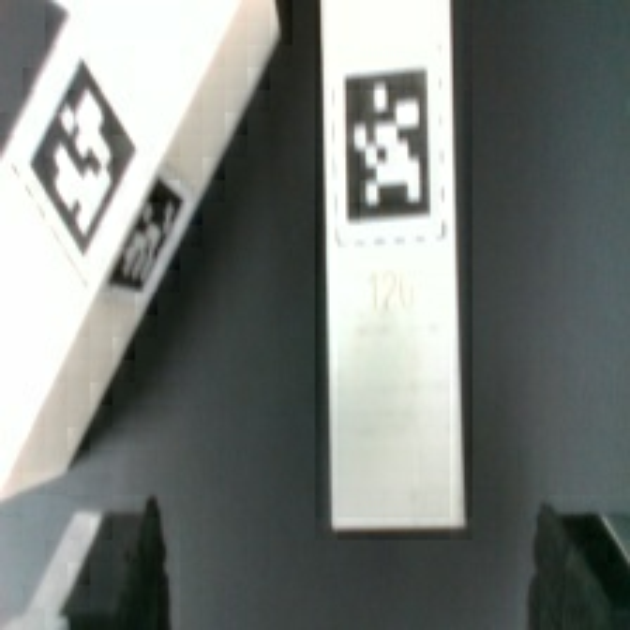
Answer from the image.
Along the camera's viewing axis, the point at [440, 240] is 104 millimeters out.
The point at [150, 164] lies at roughly 109 millimeters from the camera.
Measured in 3D, the distance from the point at [150, 164] to the point at [116, 558] is 58 millimeters.
